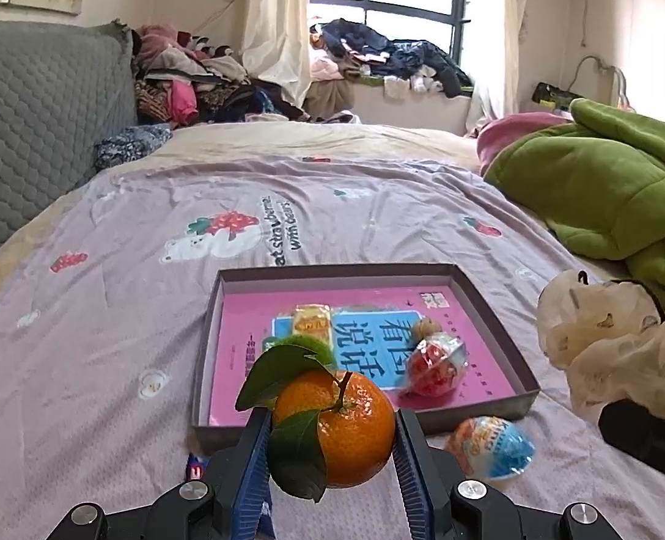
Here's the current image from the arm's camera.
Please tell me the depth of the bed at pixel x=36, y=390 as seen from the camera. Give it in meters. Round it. That's 0.28 m.
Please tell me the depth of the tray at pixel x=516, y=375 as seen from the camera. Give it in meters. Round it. That's 0.33 m.
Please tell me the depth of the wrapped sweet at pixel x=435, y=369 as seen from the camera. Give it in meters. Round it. That's 0.29 m.
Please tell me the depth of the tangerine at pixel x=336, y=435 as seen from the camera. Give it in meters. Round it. That's 0.09 m.
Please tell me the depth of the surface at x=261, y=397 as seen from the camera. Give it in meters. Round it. That's 0.12 m.
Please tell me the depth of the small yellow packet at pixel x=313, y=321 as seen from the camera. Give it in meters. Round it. That's 0.37 m.
